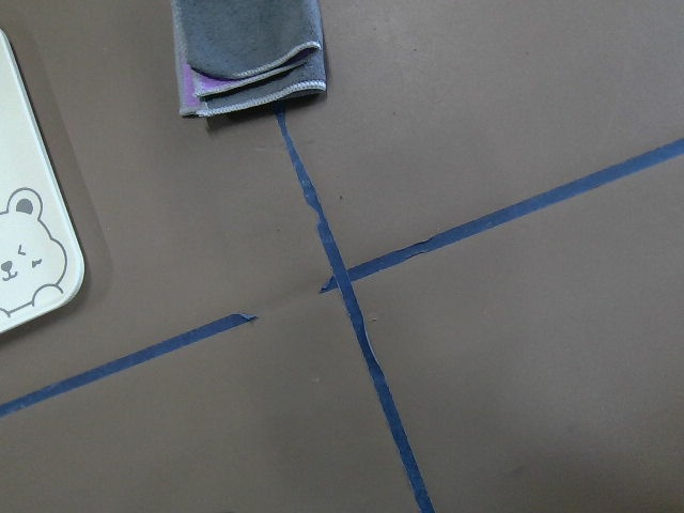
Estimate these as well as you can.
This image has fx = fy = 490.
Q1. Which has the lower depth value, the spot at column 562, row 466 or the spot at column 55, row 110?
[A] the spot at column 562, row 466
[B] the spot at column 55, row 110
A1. [A] the spot at column 562, row 466

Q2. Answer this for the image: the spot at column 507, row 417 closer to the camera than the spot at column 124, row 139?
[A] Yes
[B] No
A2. [A] Yes

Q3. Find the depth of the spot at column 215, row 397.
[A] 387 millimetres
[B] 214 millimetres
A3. [A] 387 millimetres

